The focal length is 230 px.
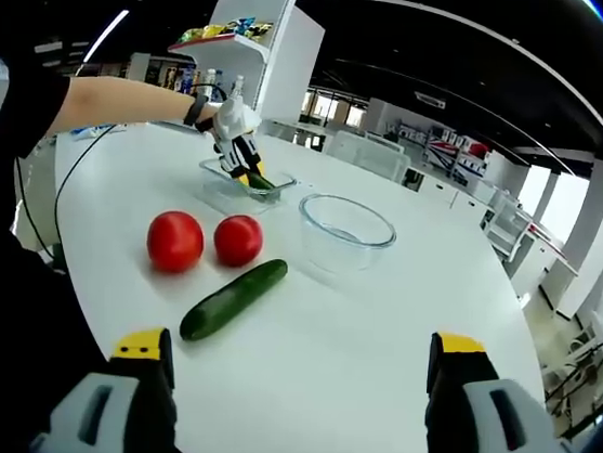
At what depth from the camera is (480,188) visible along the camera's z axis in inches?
71.76

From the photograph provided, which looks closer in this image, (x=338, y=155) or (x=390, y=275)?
(x=390, y=275)

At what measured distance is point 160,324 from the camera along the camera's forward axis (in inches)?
7.25

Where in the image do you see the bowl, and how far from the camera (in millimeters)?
(348, 228), 439 millimeters

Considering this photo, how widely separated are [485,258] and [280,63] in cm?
312.2

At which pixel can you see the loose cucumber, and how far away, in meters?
(234, 299), 0.214 meters

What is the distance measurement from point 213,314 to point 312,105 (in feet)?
22.476

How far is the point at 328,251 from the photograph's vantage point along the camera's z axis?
0.336 meters

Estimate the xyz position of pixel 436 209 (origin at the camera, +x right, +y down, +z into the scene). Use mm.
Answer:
(592, -73, 874)

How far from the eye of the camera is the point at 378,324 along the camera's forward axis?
262 millimetres

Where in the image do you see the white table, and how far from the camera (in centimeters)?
(375,333), 24.9 centimeters

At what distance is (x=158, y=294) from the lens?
21.5 cm

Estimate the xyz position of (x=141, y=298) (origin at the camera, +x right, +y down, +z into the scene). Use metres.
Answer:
(-0.179, 0.081, 0.200)

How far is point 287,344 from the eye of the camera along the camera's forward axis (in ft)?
0.699

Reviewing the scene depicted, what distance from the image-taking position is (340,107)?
592.5 centimetres

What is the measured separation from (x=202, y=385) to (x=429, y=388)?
174 millimetres

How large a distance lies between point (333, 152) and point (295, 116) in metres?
2.544

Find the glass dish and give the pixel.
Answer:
(221, 188)

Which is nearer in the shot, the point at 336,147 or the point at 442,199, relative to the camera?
the point at 336,147

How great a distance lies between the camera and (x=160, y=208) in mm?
360

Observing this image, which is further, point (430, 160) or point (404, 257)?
point (430, 160)
